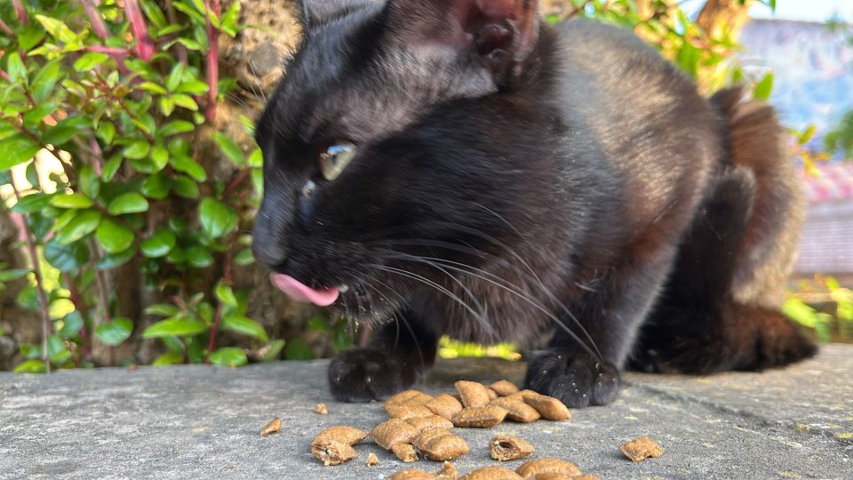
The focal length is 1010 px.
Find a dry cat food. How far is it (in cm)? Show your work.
Location: (480, 417)
Edge pixels: (451, 420), (506, 413)
Span in the image = sqrt((506 - 451)^2 + (420 - 413)^2) = 55 px
Real span: about 1.8 cm
Distance from the camera = focal length * real span / span in the image = 1010 * 1.8 / 55 = 33.1 cm
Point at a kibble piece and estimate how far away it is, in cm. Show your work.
Location: (441, 444)
Edge pixels: (412, 440), (469, 449)
Span in the image = sqrt((469 - 412)^2 + (449 - 440)^2) = 58 px
Real span: about 1.7 cm
Distance from the camera = focal length * real span / span in the image = 1010 * 1.7 / 58 = 29.6 cm
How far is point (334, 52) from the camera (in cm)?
35.6
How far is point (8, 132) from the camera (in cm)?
41.2
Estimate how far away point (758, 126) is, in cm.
48.0
